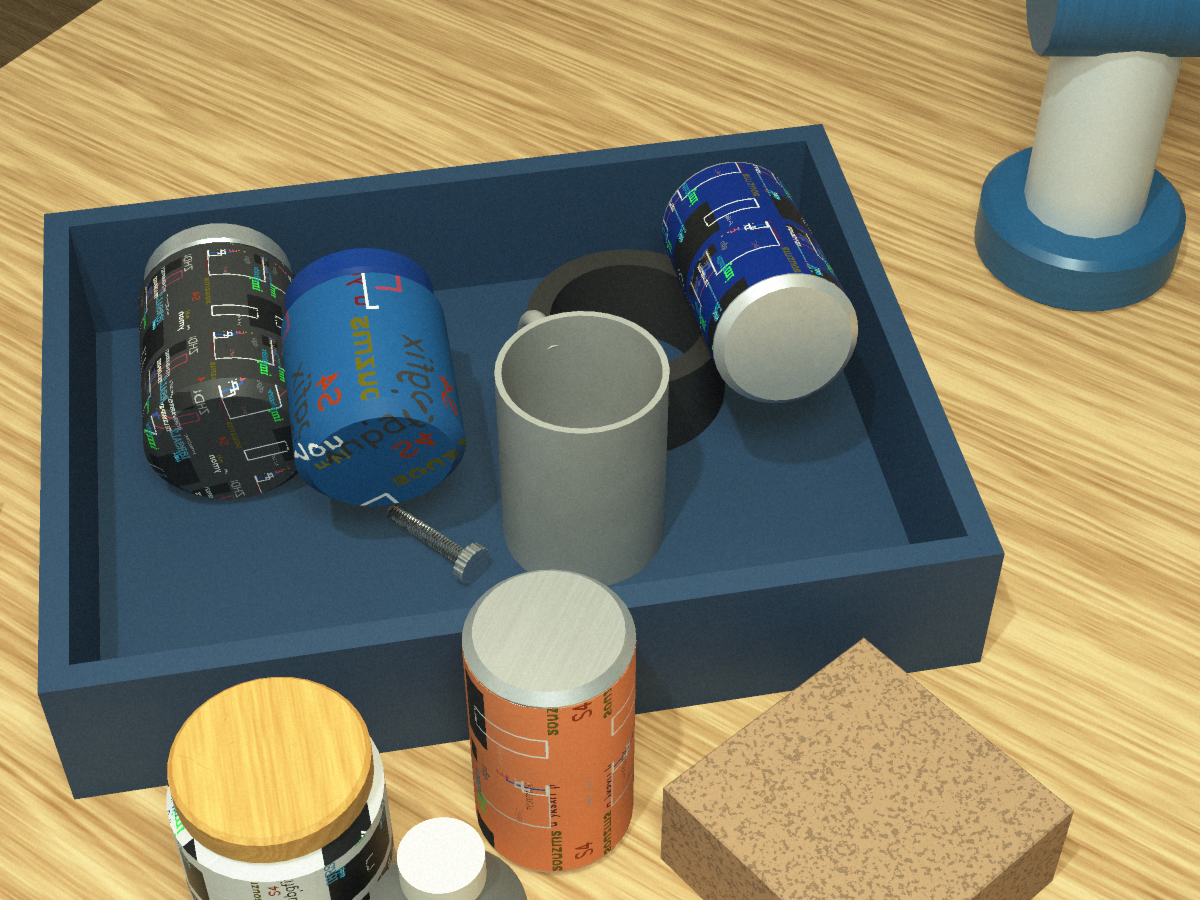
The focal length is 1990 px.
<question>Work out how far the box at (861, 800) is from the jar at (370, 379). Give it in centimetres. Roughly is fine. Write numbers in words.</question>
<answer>Twenty-seven centimetres</answer>
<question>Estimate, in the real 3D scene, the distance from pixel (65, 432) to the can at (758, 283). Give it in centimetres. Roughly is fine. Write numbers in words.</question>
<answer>Thirty-one centimetres</answer>
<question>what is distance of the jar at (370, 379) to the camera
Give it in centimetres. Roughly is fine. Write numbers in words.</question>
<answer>Eighty-five centimetres</answer>
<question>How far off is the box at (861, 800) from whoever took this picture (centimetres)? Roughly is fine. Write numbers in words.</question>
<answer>Seventy-eight centimetres</answer>
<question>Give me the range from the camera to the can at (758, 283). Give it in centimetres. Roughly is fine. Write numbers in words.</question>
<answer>Eighty-six centimetres</answer>
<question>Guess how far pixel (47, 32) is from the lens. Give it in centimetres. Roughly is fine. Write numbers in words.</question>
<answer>Two hundred fifty-one centimetres</answer>
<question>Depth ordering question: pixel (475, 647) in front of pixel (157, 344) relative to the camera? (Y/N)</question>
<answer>Y</answer>
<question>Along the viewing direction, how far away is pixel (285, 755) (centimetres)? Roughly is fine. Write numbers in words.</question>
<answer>Seventy centimetres</answer>
